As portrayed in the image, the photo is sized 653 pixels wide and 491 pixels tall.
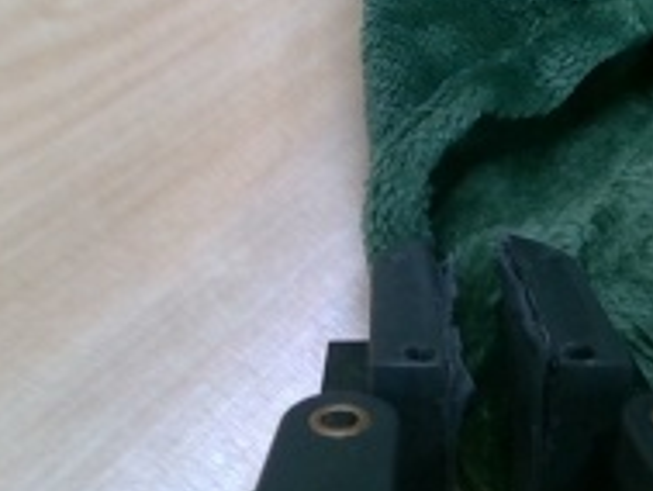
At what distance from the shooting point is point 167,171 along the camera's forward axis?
148 millimetres

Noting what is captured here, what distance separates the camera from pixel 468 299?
9.1 cm

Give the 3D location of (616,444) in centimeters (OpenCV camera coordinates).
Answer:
(2.9, 2.0, 7.2)

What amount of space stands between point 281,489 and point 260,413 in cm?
7.0

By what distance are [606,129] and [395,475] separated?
69 mm

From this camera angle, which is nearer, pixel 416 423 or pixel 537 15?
pixel 416 423

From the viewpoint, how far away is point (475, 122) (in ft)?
0.318

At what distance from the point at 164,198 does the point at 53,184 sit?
2.1 cm

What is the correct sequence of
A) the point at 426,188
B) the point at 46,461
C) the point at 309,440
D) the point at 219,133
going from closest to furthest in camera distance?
the point at 309,440, the point at 426,188, the point at 46,461, the point at 219,133

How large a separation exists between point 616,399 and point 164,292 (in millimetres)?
90

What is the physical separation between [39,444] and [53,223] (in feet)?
0.133

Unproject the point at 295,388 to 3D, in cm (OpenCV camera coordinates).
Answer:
(-0.5, 2.5, 13.3)

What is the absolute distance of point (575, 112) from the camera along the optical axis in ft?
0.364

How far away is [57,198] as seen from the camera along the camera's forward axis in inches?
5.79

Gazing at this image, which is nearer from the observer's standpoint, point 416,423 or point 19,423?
point 416,423

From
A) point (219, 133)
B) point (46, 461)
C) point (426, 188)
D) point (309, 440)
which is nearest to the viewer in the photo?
point (309, 440)

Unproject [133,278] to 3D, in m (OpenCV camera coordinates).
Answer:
(-0.035, 0.006, 0.141)

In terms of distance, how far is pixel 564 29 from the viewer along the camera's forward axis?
101 mm

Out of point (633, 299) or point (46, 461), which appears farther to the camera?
point (46, 461)

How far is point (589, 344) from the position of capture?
0.239ft

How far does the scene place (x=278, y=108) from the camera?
15.2cm

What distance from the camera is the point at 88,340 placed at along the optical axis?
5.42 inches
